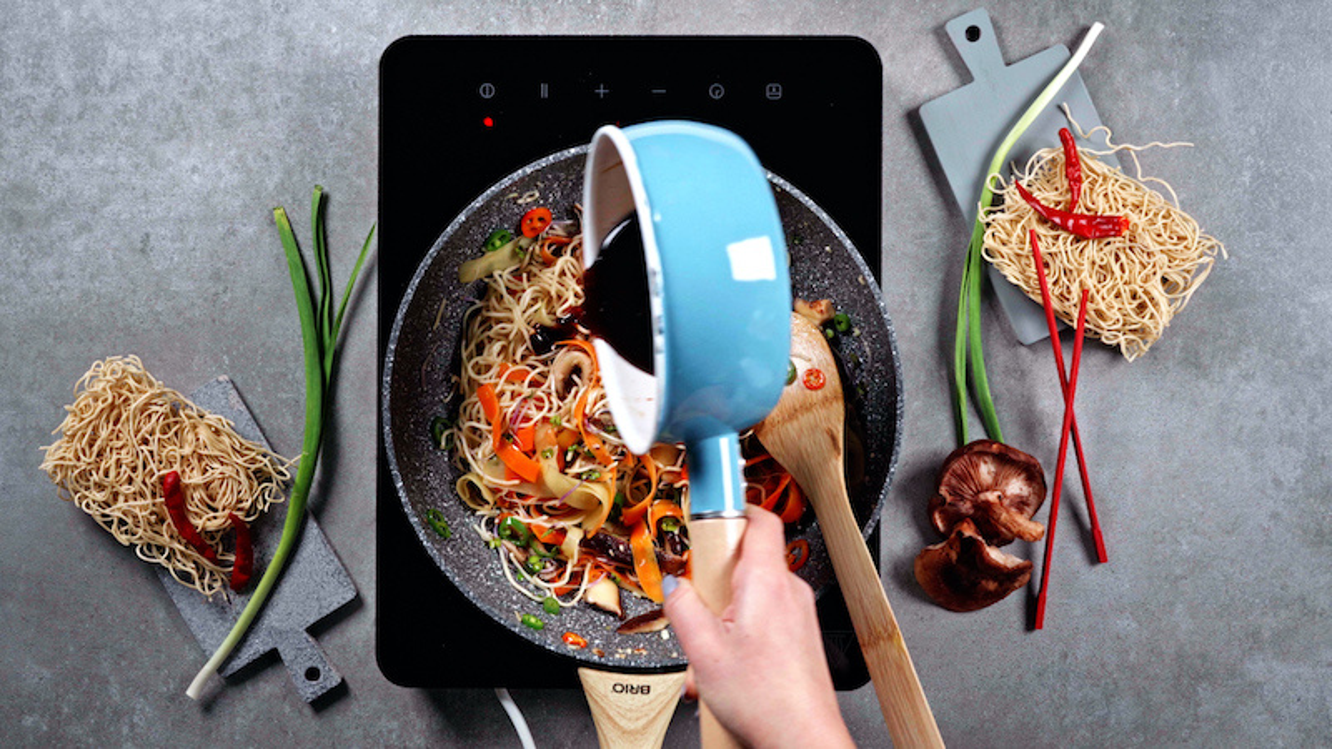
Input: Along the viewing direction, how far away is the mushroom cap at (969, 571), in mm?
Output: 635mm
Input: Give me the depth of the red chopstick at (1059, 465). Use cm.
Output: 65.3cm
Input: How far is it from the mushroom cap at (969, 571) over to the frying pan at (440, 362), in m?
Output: 0.332m
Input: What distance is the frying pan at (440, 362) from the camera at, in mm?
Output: 612mm
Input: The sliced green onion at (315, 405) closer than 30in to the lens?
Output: yes
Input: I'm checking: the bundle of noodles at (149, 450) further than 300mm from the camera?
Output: yes
